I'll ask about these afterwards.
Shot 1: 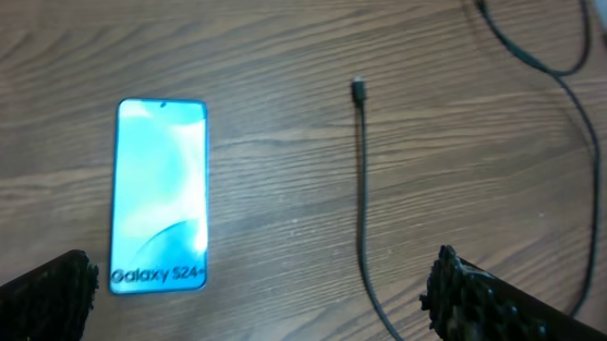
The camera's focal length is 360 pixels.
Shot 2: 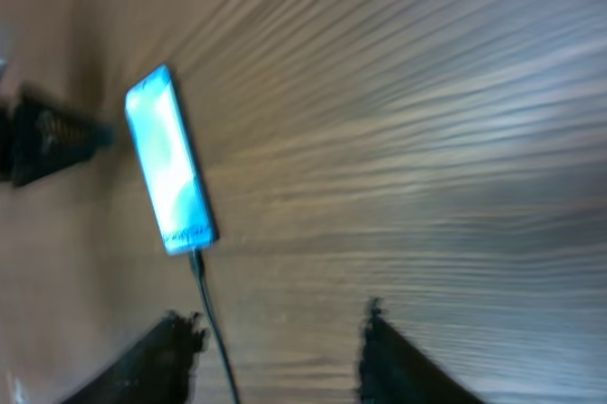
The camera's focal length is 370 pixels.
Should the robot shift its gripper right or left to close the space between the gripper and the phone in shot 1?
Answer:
left
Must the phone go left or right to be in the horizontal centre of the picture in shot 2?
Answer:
right
